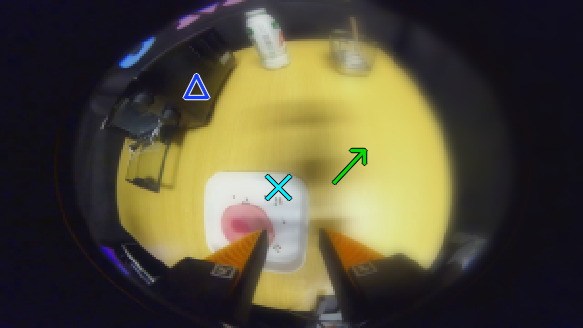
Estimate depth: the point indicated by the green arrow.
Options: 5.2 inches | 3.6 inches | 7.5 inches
7.5 inches
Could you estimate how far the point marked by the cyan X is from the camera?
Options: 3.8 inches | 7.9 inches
7.9 inches
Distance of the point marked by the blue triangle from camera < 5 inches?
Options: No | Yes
No
